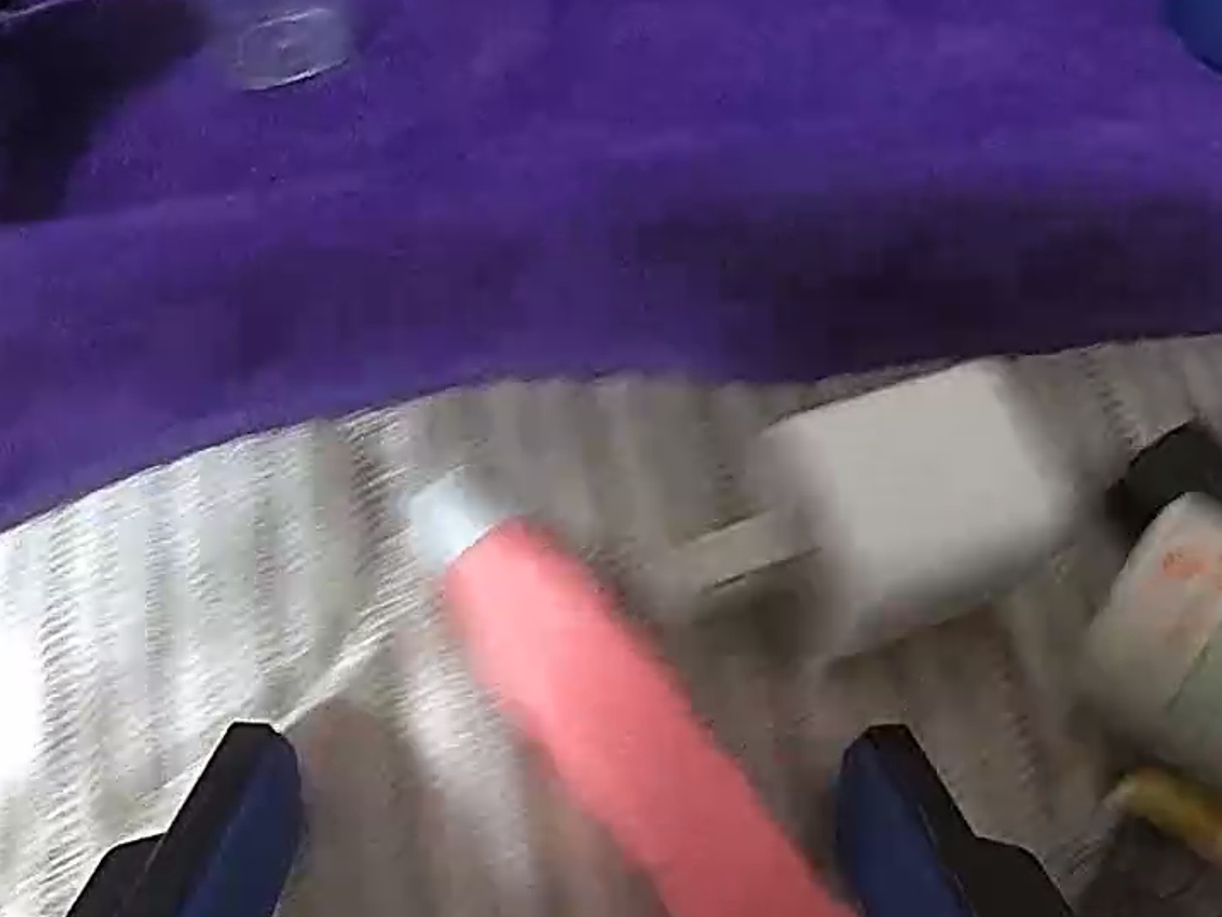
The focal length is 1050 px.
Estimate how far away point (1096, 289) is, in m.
0.141
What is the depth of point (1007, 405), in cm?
11.8
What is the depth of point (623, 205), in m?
0.123
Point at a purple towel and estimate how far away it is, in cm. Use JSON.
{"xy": [668, 108], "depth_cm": 17.5}
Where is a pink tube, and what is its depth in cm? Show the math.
Location: (649, 759)
Opposite edges: (599, 824), (714, 733)
Size in pixels = √((714 − 599)² + (824 − 733)²) = 147 px
Actual size ≈ 1.7 cm
Depth = focal length × actual size / size in pixels = 1050 × 1.7 / 147 = 12.1 cm
